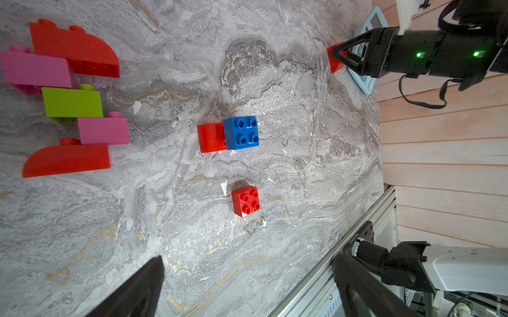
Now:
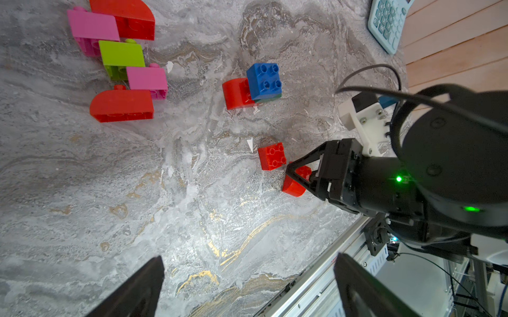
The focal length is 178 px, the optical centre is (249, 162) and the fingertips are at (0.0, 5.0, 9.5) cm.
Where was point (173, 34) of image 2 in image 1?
[144, 71]
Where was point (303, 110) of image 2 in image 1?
[281, 149]
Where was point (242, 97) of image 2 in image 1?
[217, 142]
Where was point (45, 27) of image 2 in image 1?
out of view
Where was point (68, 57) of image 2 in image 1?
[1, 97]
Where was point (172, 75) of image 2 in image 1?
[139, 117]
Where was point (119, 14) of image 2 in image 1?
[74, 56]
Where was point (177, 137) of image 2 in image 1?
[140, 185]
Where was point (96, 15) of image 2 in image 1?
[41, 58]
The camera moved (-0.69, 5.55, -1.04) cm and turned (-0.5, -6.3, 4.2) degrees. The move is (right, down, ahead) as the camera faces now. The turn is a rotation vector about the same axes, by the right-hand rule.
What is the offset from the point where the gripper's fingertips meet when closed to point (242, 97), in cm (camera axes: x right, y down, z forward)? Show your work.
Match in image 1: (217, 142)
Lens distortion: small
With the camera's turn undone = (217, 142) rotated by (0.5, 6.3, -4.2) degrees = (235, 142)
Disparity in y = 142 − 97 = 45 px
Pixels from centre = 142 − 162 = -20 px
Depth = (focal length × move down − pixels from centre × move ahead) ÷ disparity = (178 × 5.55 − (-20) × (-1.04)) ÷ 45 = (987.9 − 20.8) ÷ 45 = 967.1 ÷ 45 = 21.5 cm
Right of the camera ≈ -0.8 cm
Down from the camera ≈ -7.3 cm
From the fingertips = (right, down, depth) − fingertips = (-0.8, -7.3, 21.5) − (0.0, 5.0, 9.5) = (-0.8, -12.3, 12.0) cm
Would the fingertips close on that exact spot? no
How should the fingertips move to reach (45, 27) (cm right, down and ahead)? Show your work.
Match in image 1: out of view, so can't triangulate
Depth by eye ≈ 15.5 cm
Right of the camera ≈ -17.7 cm
Down from the camera ≈ -11.1 cm
From the fingertips = (right, down, depth) − fingertips = (-17.7, -11.1, 15.5) − (0.0, 5.0, 9.5) = (-17.7, -16.1, 6.0) cm
Would the fingertips close on that exact spot? no
